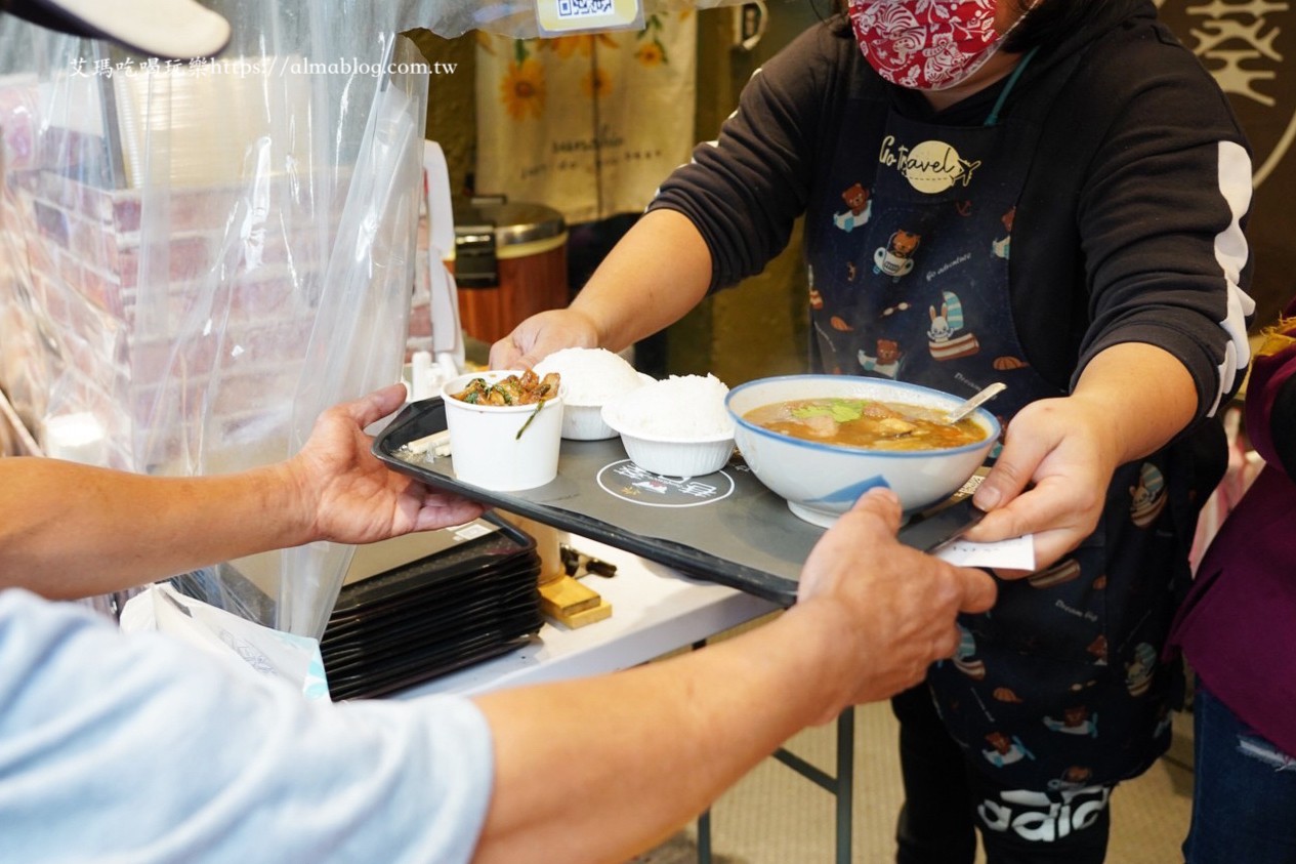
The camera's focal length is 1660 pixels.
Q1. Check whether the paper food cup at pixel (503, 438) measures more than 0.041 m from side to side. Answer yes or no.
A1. Yes

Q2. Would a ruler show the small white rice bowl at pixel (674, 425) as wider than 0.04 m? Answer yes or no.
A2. Yes

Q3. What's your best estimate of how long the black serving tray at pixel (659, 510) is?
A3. Approx. 0.44 m

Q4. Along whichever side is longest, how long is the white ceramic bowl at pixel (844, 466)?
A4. Approx. 0.18 m

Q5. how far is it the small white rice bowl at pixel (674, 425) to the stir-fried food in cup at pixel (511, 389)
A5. Approx. 0.13 m

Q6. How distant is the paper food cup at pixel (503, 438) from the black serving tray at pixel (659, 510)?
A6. Approx. 0.13 m

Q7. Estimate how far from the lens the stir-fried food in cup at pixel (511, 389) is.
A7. Approx. 1.29 m

